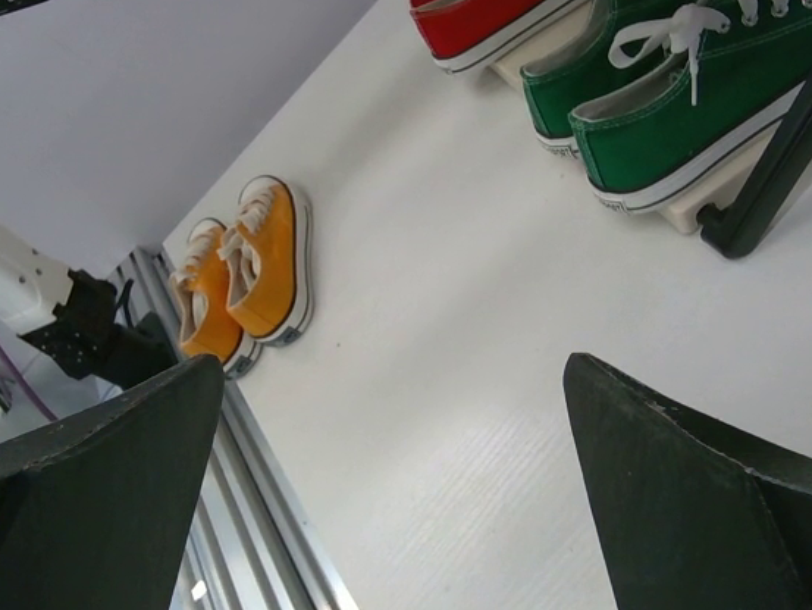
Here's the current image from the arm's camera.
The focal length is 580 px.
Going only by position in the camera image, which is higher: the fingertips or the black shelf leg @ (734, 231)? the black shelf leg @ (734, 231)
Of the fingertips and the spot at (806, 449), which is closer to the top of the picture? the fingertips
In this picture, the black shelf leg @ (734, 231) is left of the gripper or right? right
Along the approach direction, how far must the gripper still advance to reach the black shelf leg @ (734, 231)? 16.1cm
